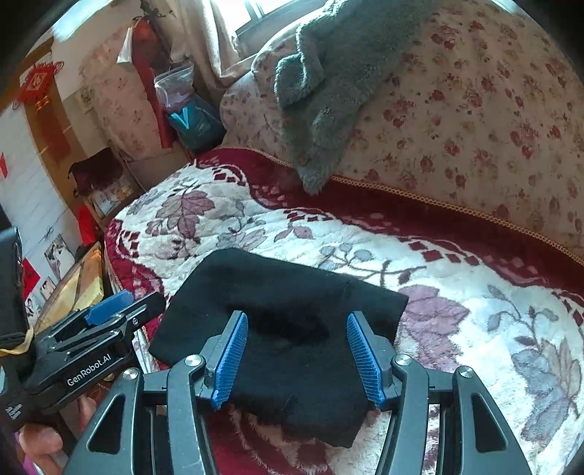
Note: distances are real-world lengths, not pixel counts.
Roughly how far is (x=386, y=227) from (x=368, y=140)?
0.185 m

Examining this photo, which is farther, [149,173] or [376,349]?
[149,173]

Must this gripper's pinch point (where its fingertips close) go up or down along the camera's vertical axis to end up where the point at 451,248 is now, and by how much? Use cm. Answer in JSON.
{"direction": "up", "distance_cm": 5.1}

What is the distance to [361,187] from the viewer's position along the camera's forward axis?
41.8 cm

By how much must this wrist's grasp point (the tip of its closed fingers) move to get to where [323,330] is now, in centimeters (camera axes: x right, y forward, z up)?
(2.1, 3.9, -1.9)

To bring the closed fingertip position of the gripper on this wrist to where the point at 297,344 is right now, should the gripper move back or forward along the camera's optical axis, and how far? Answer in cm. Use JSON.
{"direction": "forward", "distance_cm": 4.5}

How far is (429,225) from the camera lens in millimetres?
323

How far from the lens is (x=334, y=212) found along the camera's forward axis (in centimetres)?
43.6

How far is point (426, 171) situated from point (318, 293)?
12.30 inches

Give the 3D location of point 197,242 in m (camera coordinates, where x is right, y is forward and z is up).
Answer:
(-0.213, 0.464, 0.036)

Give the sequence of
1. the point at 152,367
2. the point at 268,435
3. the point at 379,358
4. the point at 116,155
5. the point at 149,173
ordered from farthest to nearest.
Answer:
the point at 149,173 → the point at 116,155 → the point at 152,367 → the point at 268,435 → the point at 379,358

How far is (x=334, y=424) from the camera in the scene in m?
0.123

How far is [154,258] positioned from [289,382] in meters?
0.411

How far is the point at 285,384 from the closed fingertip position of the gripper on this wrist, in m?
0.062

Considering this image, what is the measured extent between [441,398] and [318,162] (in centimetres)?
45.7

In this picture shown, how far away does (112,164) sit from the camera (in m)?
0.929

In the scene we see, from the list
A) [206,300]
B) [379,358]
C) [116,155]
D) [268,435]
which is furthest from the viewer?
[116,155]

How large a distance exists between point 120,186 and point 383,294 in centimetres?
149.8

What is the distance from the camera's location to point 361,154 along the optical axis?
40.3cm

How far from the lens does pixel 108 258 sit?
1.374 ft

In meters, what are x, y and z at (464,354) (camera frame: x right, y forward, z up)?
(0.161, 0.153, -0.091)

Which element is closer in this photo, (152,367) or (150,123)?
(152,367)

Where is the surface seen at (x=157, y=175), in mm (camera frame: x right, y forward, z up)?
(-862, 1159, 520)

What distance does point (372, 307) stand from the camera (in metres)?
0.158

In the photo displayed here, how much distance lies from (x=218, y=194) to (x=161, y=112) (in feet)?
2.026

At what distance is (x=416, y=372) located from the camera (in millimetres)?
65
